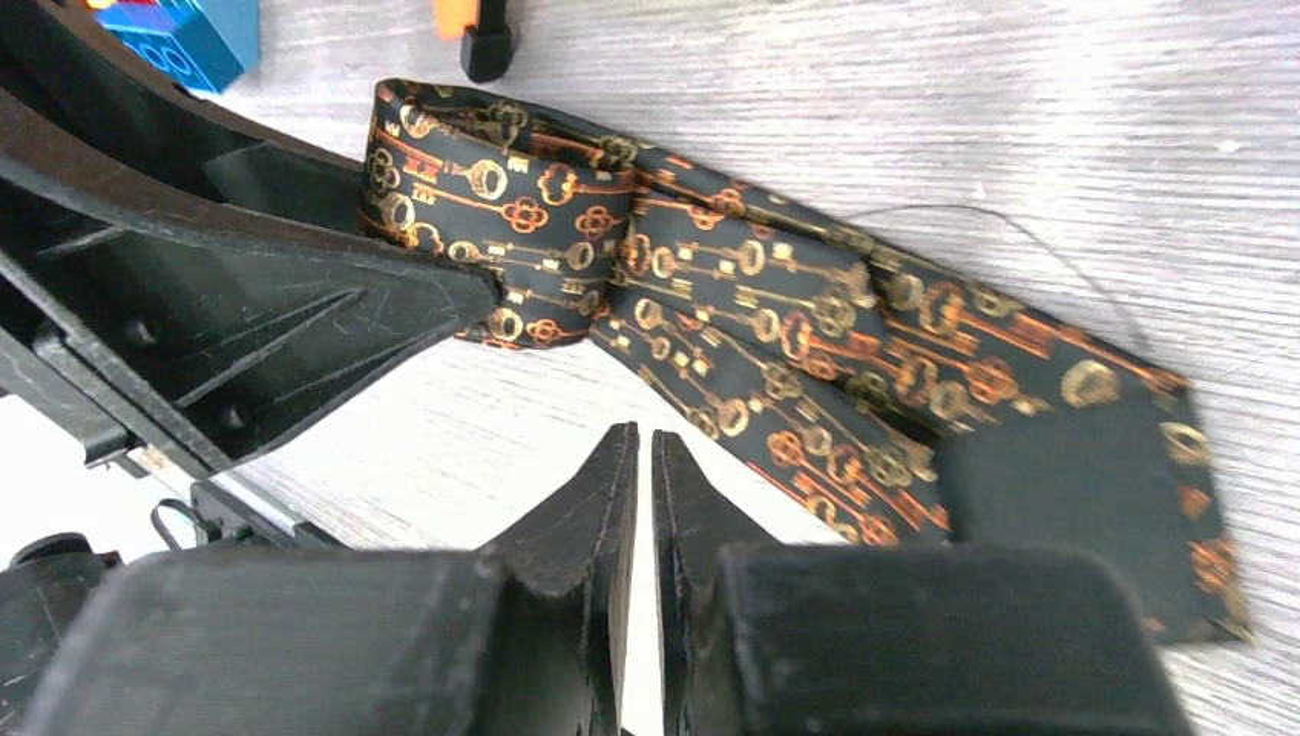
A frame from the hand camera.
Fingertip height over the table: 2.5 inches
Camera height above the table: 7.0 inches
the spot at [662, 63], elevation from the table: 0.0 inches
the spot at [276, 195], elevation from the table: 3.1 inches
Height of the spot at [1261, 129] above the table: 0.0 inches
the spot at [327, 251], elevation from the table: 3.7 inches
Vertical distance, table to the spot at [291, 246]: 4.0 inches
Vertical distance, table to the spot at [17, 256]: 5.7 inches
